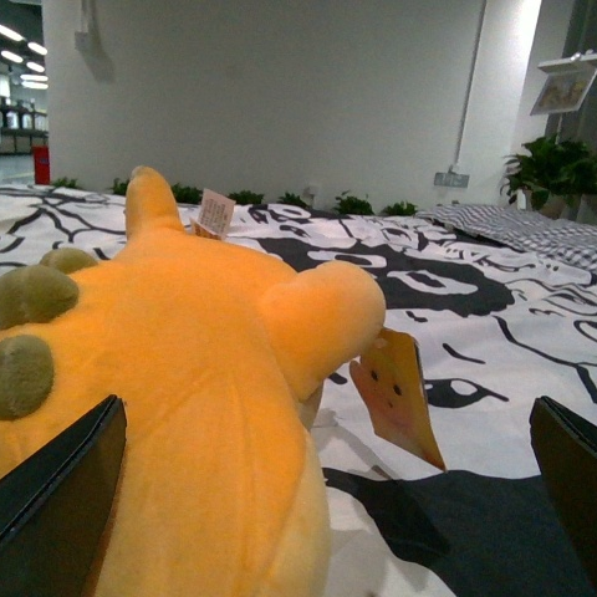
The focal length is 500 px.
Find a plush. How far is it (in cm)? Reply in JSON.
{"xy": [171, 398], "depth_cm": 12.3}
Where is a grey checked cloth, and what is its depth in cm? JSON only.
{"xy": [582, 243], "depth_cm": 97.5}
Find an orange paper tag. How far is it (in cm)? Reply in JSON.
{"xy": [396, 398], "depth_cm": 23.7}
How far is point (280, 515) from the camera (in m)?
0.12
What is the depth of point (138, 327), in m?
0.14
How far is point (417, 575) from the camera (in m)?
0.19
